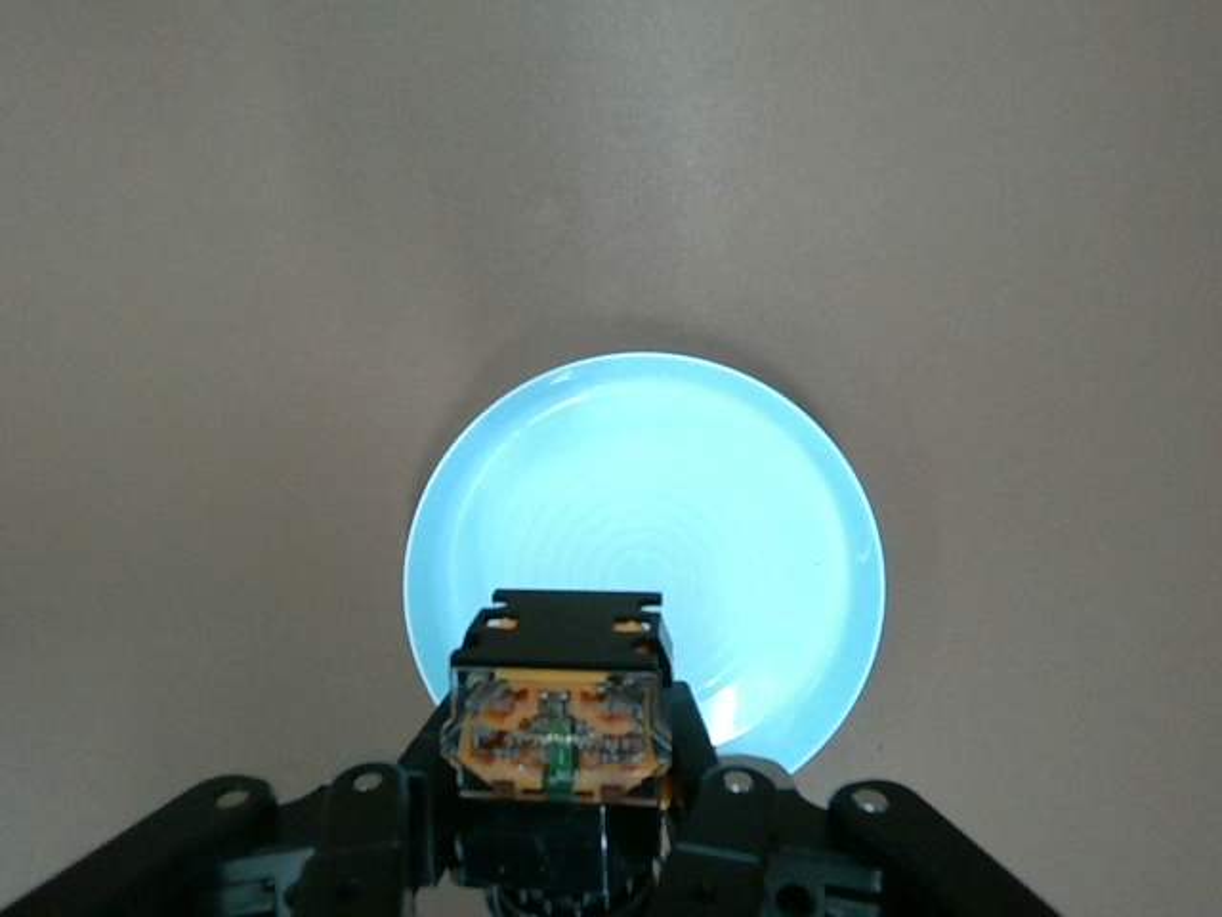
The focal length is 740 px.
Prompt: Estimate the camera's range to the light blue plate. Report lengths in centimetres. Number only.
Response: 29.6

